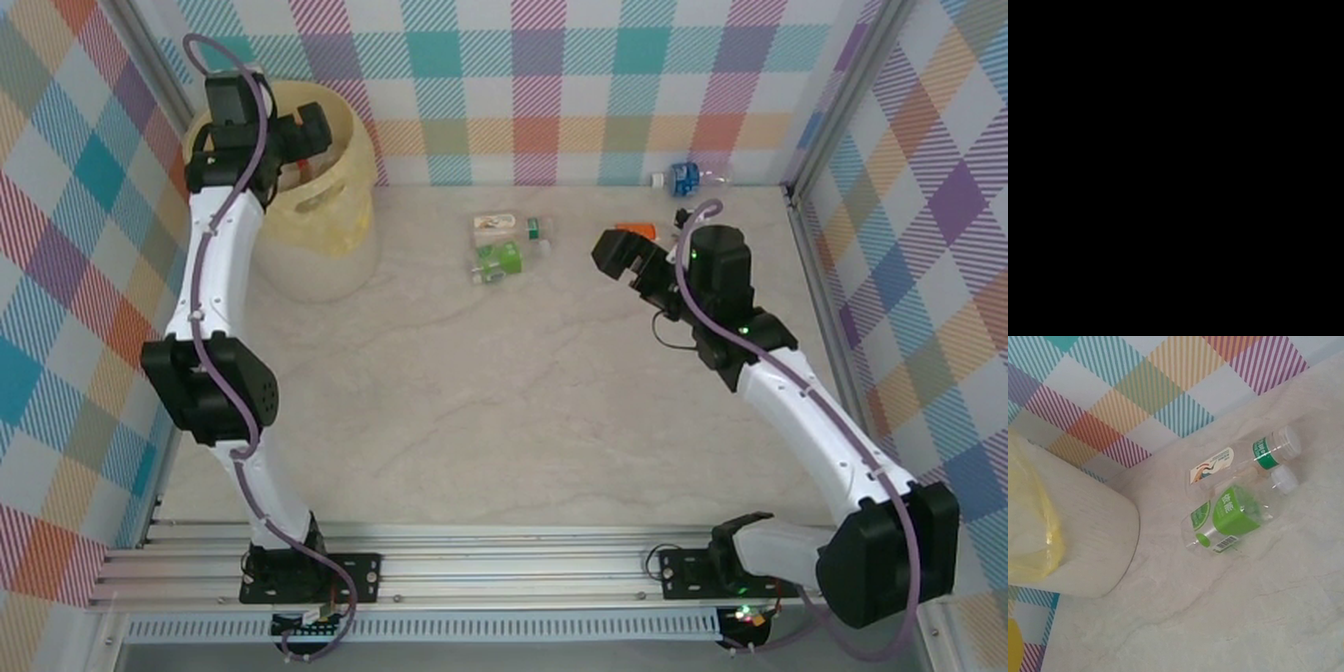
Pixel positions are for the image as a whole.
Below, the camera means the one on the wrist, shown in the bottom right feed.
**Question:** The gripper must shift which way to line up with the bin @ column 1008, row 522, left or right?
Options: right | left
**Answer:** left

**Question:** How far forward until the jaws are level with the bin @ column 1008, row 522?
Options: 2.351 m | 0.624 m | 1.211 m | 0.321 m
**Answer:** 0.321 m

